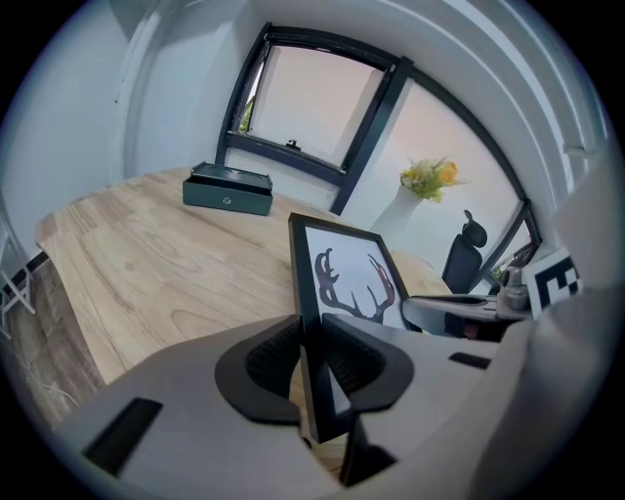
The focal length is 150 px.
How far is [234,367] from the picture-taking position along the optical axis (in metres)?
0.046

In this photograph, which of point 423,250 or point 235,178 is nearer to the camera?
point 235,178

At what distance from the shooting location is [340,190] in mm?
859

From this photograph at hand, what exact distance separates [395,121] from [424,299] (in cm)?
107.1

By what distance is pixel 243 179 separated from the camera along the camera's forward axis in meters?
0.403

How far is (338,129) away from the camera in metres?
0.819

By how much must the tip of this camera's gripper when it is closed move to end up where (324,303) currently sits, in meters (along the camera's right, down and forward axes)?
(0.004, -0.003, 0.015)

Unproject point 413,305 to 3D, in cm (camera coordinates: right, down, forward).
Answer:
(10.8, 6.2, 13.1)

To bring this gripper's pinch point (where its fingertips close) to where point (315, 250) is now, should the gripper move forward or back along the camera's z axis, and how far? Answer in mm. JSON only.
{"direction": "forward", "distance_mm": 38}

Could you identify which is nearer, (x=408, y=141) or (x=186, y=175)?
(x=186, y=175)

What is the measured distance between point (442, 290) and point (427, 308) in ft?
1.972

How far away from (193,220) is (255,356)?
1.117ft

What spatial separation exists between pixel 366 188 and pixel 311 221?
0.902m

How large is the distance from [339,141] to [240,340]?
44.43 inches

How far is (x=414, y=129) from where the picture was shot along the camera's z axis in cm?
66.6

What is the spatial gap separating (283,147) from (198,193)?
0.731 meters

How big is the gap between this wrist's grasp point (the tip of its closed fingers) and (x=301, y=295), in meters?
0.022

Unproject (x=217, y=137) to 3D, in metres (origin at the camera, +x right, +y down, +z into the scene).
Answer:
(-0.614, -0.717, 0.732)

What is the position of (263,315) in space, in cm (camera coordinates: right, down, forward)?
(-6.6, 9.5, 18.5)

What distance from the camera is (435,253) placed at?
1.027 meters

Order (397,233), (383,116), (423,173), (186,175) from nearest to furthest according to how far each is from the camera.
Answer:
(423,173) < (397,233) < (186,175) < (383,116)

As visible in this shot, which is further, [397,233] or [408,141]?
[408,141]

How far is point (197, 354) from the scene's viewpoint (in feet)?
0.165

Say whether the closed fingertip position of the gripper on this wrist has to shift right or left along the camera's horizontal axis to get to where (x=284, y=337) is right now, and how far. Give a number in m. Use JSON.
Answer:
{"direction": "left", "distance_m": 0.025}

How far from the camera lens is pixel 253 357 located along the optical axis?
0.058 m

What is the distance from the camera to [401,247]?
1.060 metres

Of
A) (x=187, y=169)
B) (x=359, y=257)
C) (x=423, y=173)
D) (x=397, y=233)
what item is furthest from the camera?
(x=187, y=169)
